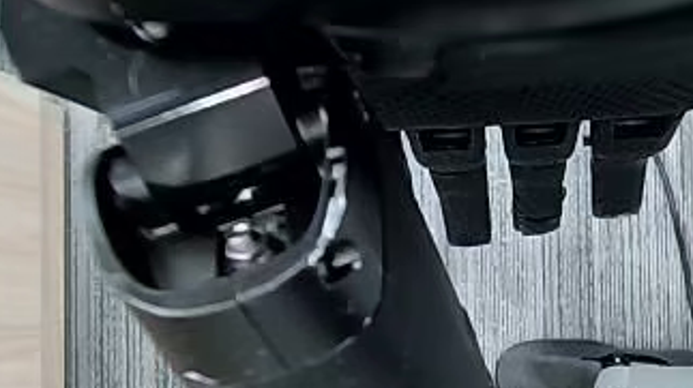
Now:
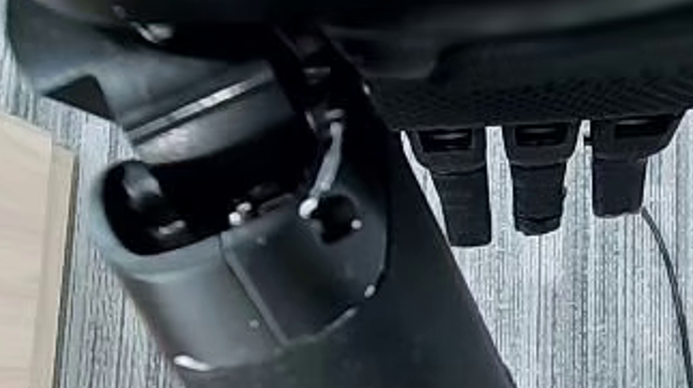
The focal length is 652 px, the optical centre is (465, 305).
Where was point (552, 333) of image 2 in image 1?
[558, 263]
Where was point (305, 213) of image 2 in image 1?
moved
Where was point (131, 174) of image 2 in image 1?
on the gripper
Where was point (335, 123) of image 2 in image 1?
on the gripper
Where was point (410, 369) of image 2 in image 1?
on the gripper
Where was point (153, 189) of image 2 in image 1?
on the gripper
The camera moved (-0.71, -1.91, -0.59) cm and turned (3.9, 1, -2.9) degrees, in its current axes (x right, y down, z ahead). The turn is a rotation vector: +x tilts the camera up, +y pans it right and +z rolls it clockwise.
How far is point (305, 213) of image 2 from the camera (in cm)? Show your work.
In image 1: it moved, so can't triangulate
Estimated depth ~ 5.9 cm
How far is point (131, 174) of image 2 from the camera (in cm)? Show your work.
In image 1: it moves with the camera, so can't triangulate
Estimated depth ~ 6.2 cm
